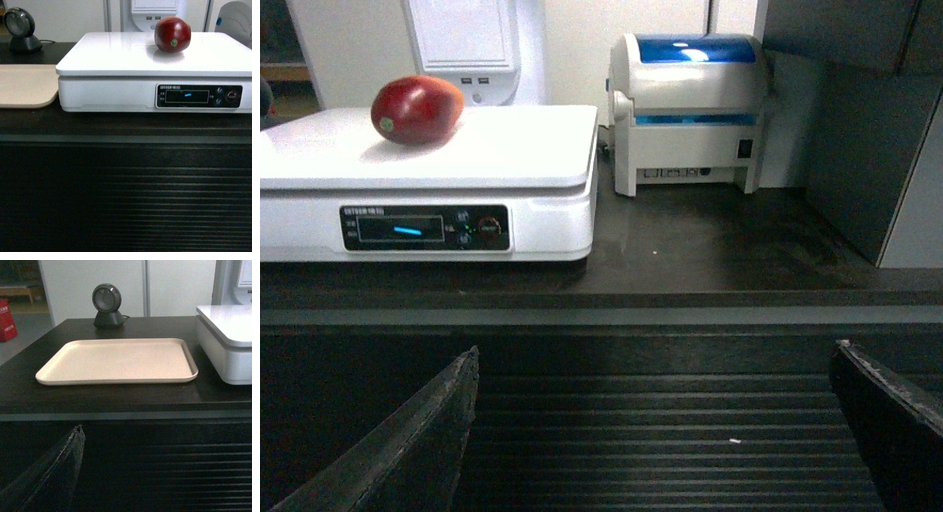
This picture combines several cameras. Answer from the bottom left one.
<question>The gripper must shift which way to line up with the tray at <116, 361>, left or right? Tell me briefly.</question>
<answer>The answer is left.</answer>
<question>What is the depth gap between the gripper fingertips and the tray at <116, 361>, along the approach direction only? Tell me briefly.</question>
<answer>Roughly 370 millimetres.</answer>
